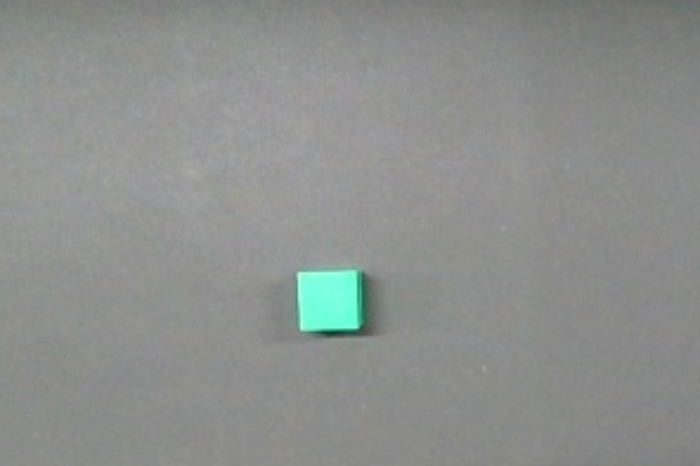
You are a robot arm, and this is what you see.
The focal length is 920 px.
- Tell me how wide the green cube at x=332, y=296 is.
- 3.8 cm
